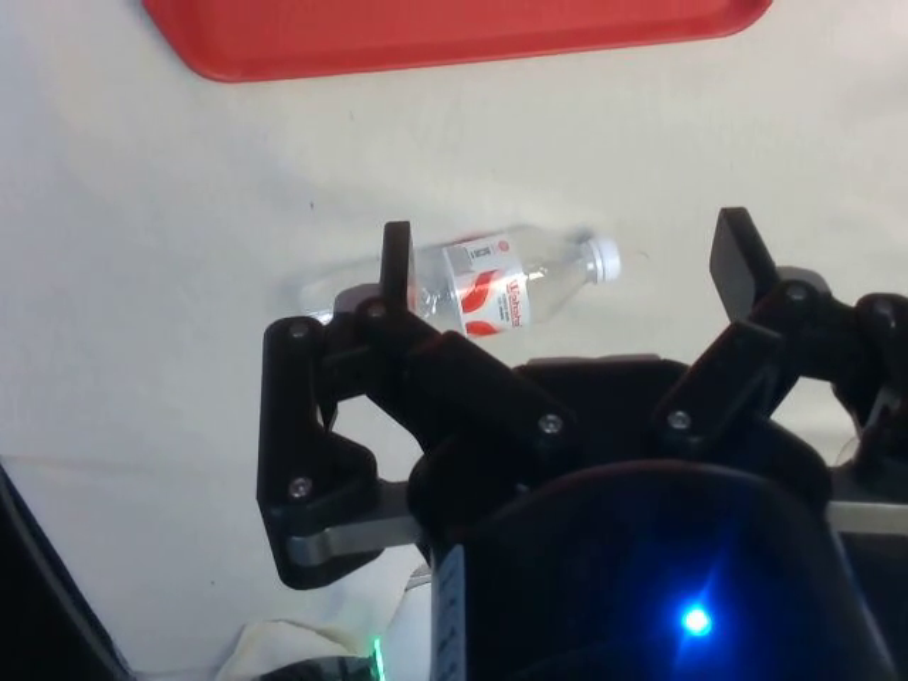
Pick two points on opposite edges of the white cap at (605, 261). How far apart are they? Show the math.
Physical size ≈ 3.1 cm
Edge pixels: (600, 237), (610, 279)
Apparent size = sqrt((610 - 600)^2 + (279 - 237)^2) = 43 px
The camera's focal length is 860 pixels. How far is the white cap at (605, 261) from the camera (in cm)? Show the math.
Distance from the camera = focal length * physical size / apparent size = 860 * 3.1 / 43 = 62.0 cm
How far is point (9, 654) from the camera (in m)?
0.91
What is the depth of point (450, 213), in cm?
60.6
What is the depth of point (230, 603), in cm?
88.8
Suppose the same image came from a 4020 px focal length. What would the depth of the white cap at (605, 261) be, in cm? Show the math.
Distance from the camera = focal length * physical size / apparent size = 4020 * 3.1 / 43 = 289.8 cm
